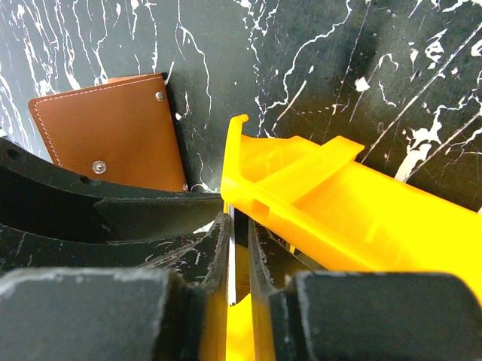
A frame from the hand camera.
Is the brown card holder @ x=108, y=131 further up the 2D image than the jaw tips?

Yes.

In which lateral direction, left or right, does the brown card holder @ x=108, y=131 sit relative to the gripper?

It's left for the brown card holder @ x=108, y=131.

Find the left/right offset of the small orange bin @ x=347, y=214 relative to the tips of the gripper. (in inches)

Roughly 1.5 inches to the right for the small orange bin @ x=347, y=214.

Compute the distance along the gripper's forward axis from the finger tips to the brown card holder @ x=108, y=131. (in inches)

Looks like 2.9 inches.

